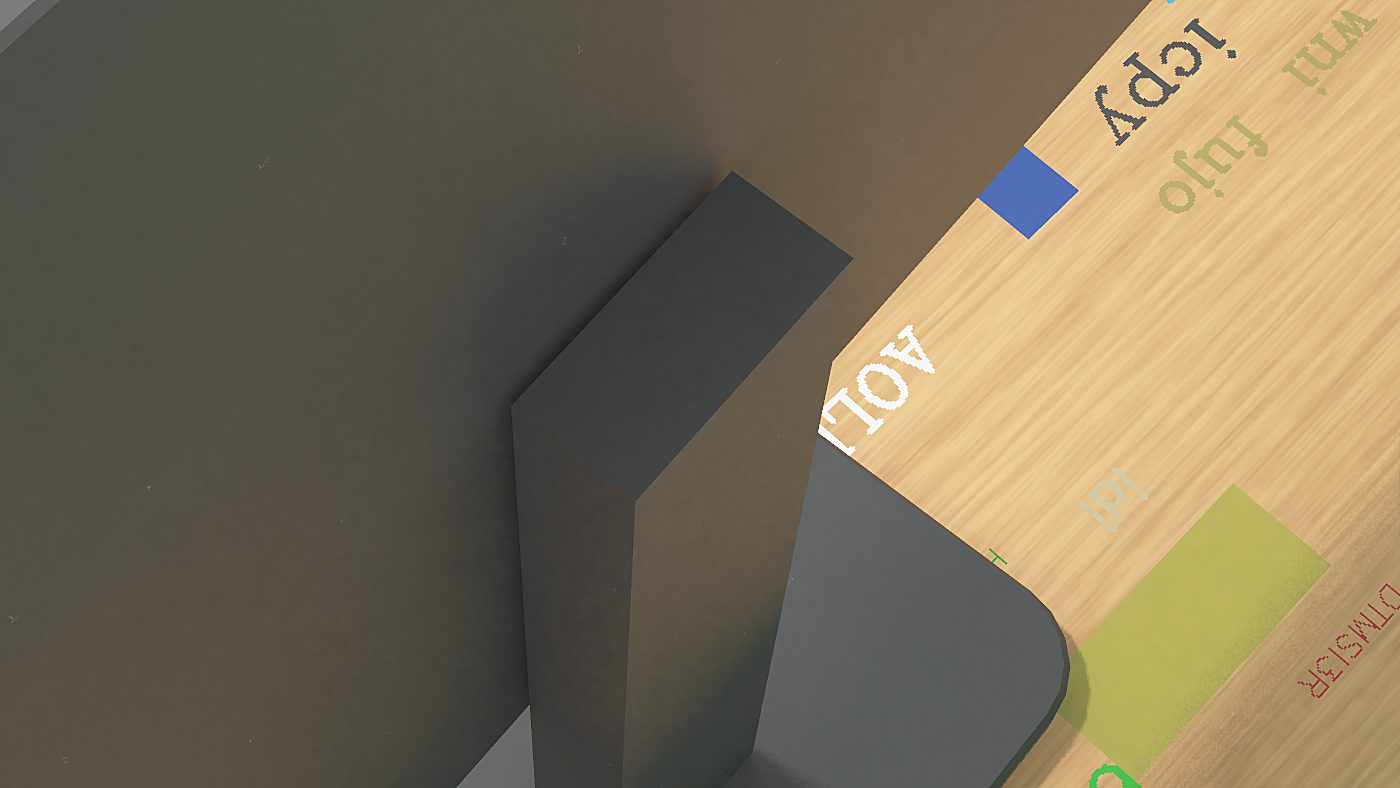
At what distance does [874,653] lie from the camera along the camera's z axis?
2.186ft

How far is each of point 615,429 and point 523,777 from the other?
0.892ft

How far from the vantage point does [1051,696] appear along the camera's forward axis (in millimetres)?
663

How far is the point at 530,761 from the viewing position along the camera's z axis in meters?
0.650

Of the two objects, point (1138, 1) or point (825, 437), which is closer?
point (1138, 1)

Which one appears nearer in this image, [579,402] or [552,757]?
[579,402]

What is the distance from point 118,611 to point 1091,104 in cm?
48.4

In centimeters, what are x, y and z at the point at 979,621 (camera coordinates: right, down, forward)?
(7.4, 6.0, 67.1)

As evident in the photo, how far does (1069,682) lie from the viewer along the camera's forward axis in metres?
0.676

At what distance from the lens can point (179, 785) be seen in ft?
1.254

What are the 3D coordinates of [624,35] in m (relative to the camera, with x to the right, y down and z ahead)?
(-0.010, -0.048, 0.342)

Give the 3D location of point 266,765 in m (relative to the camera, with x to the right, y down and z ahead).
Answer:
(-0.070, 0.060, 0.412)

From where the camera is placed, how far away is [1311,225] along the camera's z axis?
737 millimetres

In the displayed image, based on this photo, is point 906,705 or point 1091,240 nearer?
point 906,705

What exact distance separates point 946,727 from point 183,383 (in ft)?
1.294

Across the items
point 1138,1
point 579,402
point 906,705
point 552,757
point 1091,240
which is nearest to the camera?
point 579,402

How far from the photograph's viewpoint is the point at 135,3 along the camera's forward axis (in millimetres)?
234

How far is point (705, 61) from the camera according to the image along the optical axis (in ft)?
1.232

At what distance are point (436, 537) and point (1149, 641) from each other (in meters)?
0.318

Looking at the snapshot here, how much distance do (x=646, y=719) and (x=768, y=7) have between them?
0.574 feet

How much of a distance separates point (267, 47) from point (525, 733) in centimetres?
41.1

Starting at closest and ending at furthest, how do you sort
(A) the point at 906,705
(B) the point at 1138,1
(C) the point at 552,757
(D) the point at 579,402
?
1. (D) the point at 579,402
2. (C) the point at 552,757
3. (B) the point at 1138,1
4. (A) the point at 906,705

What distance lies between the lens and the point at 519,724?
2.146 feet
